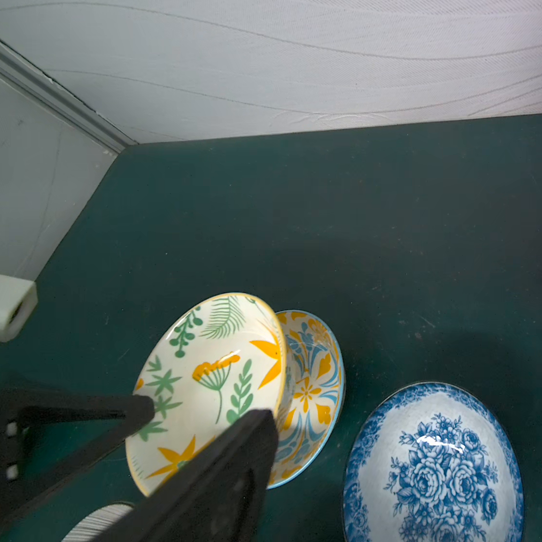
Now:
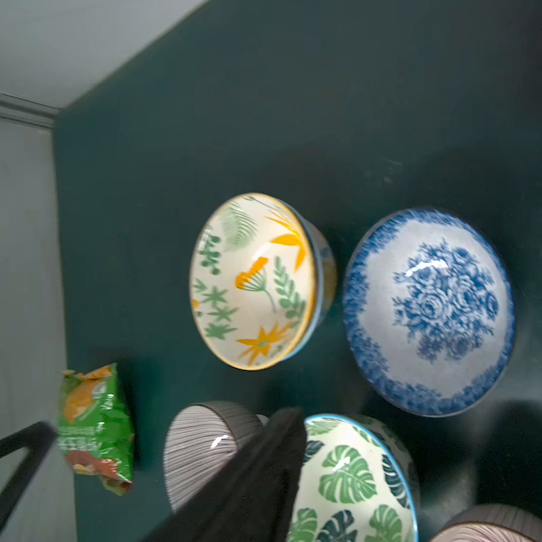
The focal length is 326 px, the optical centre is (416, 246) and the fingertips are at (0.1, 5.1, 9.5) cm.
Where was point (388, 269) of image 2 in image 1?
[399, 426]
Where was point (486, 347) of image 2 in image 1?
out of view
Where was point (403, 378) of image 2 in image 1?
out of view
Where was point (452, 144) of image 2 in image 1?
[485, 330]
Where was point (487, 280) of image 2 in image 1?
[491, 476]
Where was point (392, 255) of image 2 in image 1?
[408, 415]
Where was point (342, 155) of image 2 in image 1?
[383, 297]
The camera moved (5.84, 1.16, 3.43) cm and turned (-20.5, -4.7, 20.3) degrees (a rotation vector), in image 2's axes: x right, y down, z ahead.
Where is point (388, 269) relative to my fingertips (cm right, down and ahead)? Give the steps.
Match in image 1: (399, 426)
Lens distortion: small
Corrected for the turn = (399, 426) rotated by (20.5, 4.7, -20.3) degrees = (463, 288)
Disparity in x = 463 − 388 = 75 px
Pixels from centre = 463 − 416 = 47 px
Depth = (focal length × move right − pixels from centre × move ahead) / disparity = (326 × 5.84 − 47 × 3.43) / 75 = (1903.84 − 161.21) / 75 = 1742.63 / 75 = 23.2 cm
Right of the camera = (x − centre x) × depth / focal length = (388 − 416) × 23.2 / 326 = -2.0 cm
Down from the camera = (y − centre y) × depth / focal length = (269 − 246) × 23.2 / 326 = 1.6 cm
From the fingertips = (right, down, depth) − fingertips = (-2.0, 1.6, 23.2) − (0.1, 5.1, 9.5) = (-2.1, -3.5, 13.7) cm
If I closed now, would that point be between the fingertips? no
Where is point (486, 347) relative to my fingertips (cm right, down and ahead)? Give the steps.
Match in image 1: out of view, so can't triangulate
Depth ≈ 20.2 cm
Right of the camera ≈ 4.3 cm
Down from the camera ≈ 5.8 cm
From the fingertips = (right, down, depth) − fingertips = (4.3, 5.8, 20.2) − (0.1, 5.1, 9.5) = (4.2, 0.7, 10.7) cm
If I closed now, would that point be between the fingertips? no
